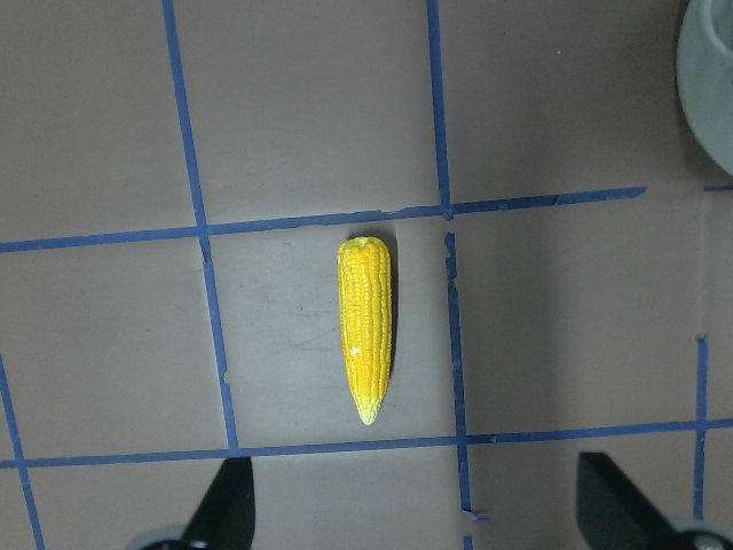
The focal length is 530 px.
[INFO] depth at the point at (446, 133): 492 millimetres
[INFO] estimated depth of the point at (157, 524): 587 millimetres
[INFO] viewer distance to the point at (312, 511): 575 millimetres
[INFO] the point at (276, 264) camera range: 525 millimetres
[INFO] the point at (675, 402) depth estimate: 531 millimetres
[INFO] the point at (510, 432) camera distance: 546 millimetres
